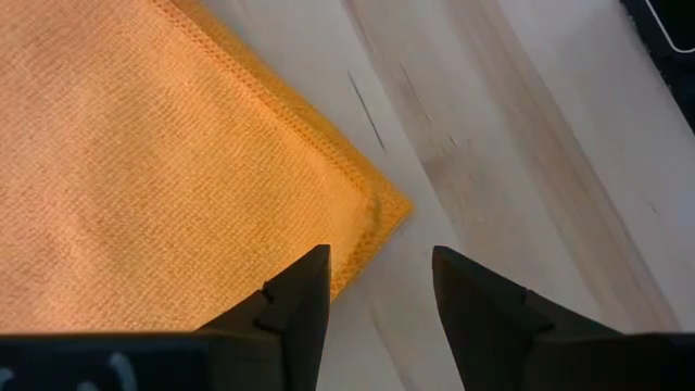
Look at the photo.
camera range to the spot at pixel (x=415, y=227): 13.8 centimeters.
depth reading for the spot at pixel (x=160, y=38): 13.0 centimeters.
distance from camera to the spot at pixel (x=100, y=216): 11.7 centimeters.
depth reading for the spot at pixel (x=200, y=139): 12.7 centimeters.
camera proximity the spot at pixel (x=454, y=200) vs the spot at pixel (x=114, y=161): The spot at pixel (x=114, y=161).
d(the spot at pixel (x=263, y=227), the spot at pixel (x=160, y=38)): 8.1 centimeters.
measured depth of the spot at pixel (x=263, y=227): 12.6 centimeters.
